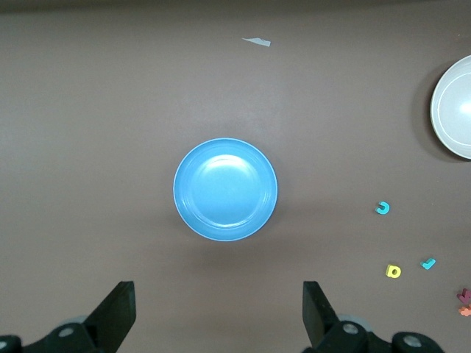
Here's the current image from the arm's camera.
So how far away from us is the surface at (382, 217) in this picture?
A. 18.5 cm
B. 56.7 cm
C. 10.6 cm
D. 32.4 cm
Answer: B.
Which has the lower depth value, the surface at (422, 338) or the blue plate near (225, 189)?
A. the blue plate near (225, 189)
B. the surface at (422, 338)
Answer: B.
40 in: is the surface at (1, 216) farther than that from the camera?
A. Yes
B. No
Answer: B.
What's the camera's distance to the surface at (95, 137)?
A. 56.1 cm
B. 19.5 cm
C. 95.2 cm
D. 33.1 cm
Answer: A.
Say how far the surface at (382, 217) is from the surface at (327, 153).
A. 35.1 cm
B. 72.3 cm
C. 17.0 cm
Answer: C.
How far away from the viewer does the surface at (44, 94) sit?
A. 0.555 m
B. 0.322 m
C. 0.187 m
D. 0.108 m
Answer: A.
